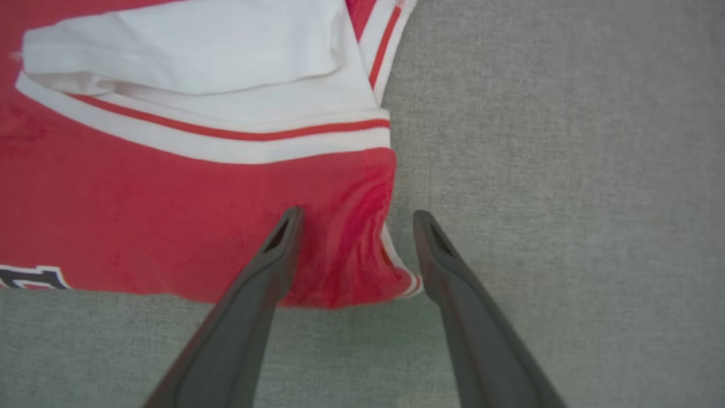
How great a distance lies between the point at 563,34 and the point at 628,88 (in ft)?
0.137

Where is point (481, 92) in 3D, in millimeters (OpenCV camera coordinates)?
(54, -49, 125)

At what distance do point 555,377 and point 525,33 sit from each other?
0.537ft

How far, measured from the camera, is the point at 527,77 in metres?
0.126

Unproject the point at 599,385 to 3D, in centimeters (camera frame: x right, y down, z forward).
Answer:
(11.8, 9.2, 13.0)

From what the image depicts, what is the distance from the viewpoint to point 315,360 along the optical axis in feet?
0.401

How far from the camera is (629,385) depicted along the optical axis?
0.131 meters

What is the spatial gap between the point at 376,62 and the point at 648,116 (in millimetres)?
136

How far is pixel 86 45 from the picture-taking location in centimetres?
10.8

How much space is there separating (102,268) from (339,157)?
113mm

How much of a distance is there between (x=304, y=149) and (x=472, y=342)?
9.0cm

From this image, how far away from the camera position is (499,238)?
12.4 cm

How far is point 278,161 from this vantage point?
117 mm

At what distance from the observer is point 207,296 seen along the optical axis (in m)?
0.119

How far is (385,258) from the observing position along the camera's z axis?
0.392ft

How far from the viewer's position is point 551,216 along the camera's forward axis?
0.126 metres

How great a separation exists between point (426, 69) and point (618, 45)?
0.323 feet

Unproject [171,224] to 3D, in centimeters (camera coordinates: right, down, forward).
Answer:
(-8.0, 1.0, 11.6)
